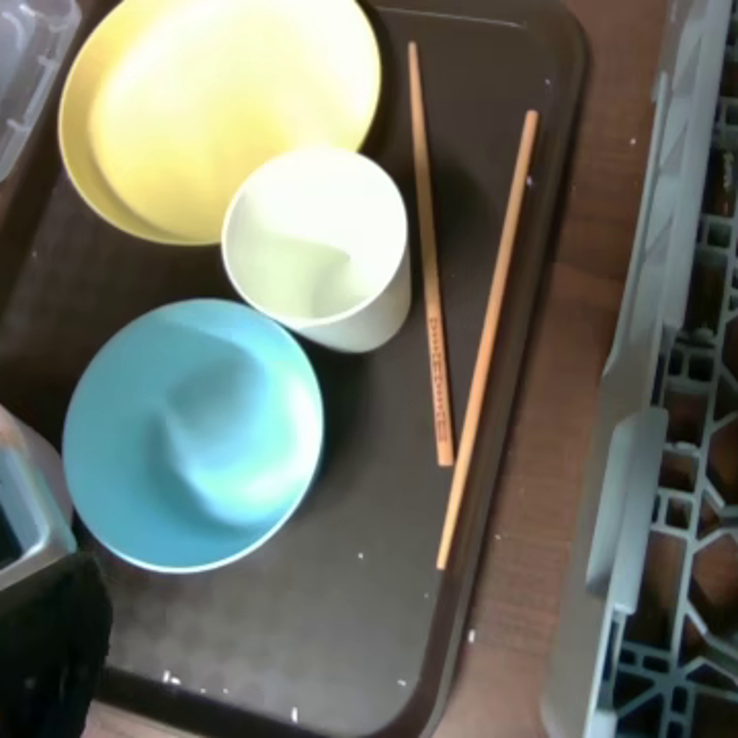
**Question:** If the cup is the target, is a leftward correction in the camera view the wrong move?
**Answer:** No.

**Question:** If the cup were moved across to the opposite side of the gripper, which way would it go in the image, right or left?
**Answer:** Right.

